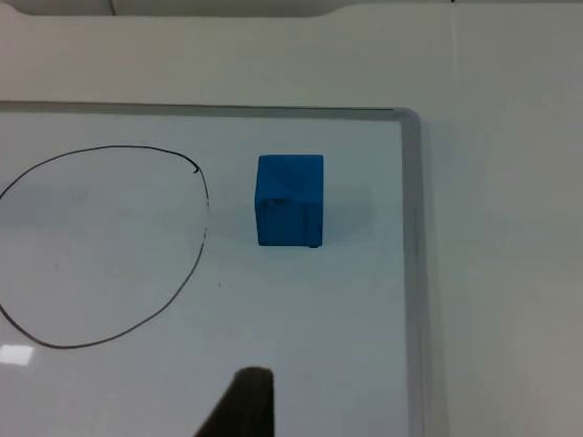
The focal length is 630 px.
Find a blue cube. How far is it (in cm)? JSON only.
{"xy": [289, 201], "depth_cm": 44.7}
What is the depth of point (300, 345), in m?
0.428
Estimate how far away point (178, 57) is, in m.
0.663
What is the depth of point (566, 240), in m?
0.483
